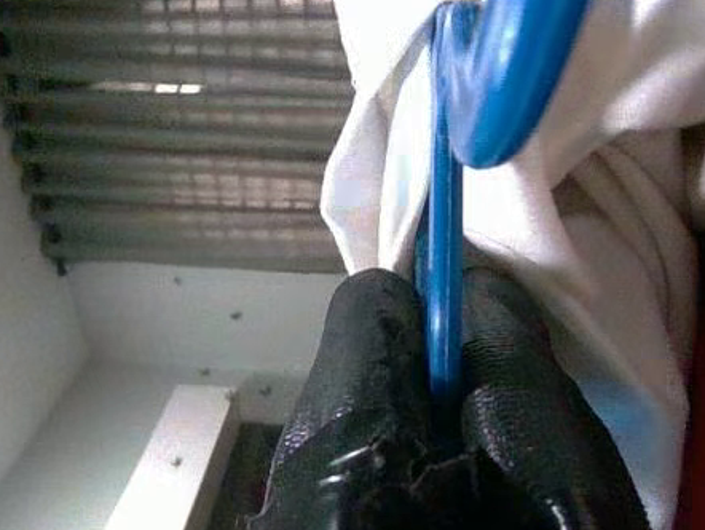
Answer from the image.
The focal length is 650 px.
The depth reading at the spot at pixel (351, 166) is 5 in.
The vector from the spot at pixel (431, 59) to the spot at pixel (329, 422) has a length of 2 in.
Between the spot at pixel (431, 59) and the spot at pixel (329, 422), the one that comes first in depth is the spot at pixel (329, 422).
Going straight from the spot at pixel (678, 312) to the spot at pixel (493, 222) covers 2 in.
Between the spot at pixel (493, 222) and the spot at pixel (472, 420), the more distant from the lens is the spot at pixel (493, 222).
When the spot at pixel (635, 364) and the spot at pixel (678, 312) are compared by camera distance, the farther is the spot at pixel (678, 312).
